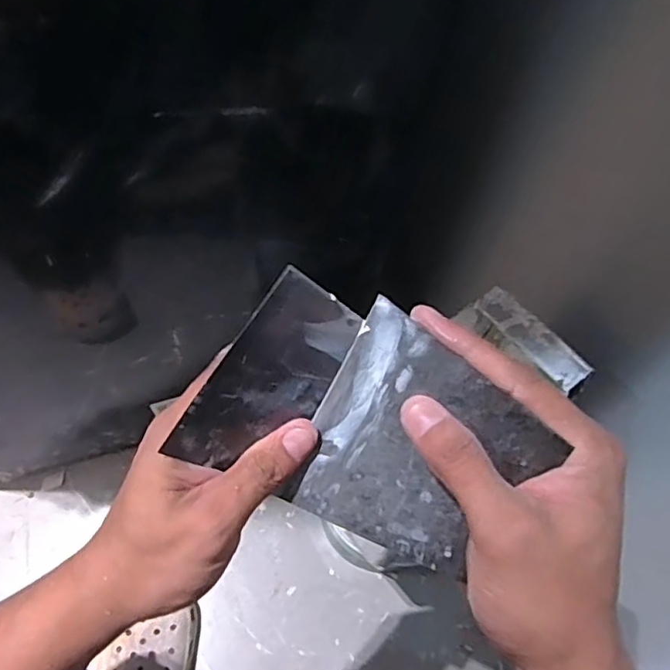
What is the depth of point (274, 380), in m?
0.260
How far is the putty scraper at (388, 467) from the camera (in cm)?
26.5
